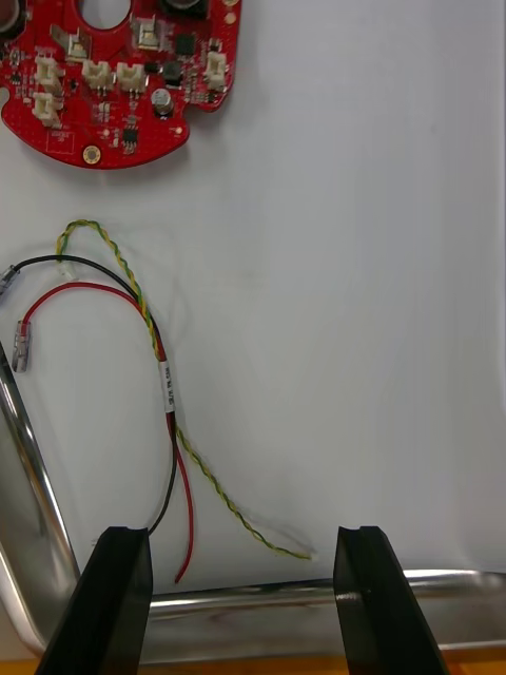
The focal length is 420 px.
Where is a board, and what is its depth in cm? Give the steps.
Location: (67, 88)
Endpoints: (120, 23), (120, 167)
Size in the image = 167 - 23 = 144 px
Physical size ≈ 4.6 cm
Distance from the camera = focal length × physical size / size in the image = 420 × 4.6 / 144 = 13.4 cm
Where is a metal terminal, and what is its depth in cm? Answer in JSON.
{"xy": [23, 333], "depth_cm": 17.9}
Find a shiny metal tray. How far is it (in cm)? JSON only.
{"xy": [37, 563], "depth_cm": 19.4}
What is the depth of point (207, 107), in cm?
13.8
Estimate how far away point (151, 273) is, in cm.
16.8
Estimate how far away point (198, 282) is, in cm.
16.8
